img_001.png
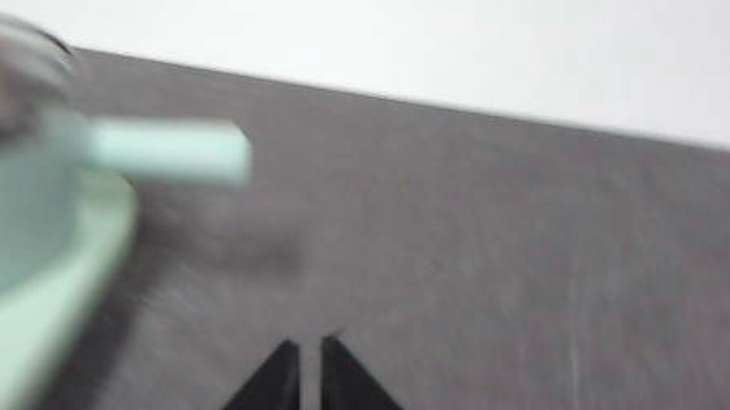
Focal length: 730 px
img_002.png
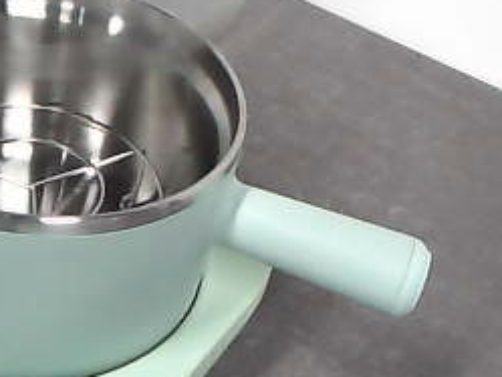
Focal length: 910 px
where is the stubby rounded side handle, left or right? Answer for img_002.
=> right
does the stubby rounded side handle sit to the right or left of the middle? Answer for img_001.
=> left
